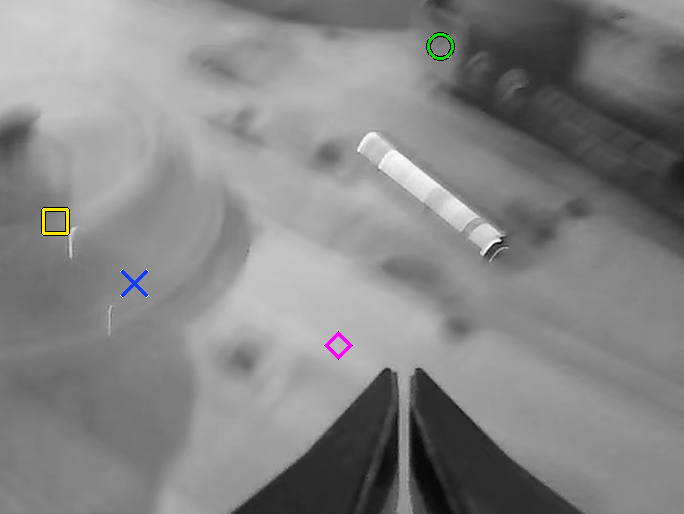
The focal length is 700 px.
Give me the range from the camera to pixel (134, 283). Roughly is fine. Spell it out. Thirty-eight centimetres.
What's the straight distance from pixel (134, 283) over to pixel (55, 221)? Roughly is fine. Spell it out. Seven centimetres.
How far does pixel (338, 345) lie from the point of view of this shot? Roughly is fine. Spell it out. Thirty-five centimetres.
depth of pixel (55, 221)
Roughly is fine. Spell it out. Forty centimetres.
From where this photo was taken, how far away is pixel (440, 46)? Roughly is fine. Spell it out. Forty-seven centimetres.
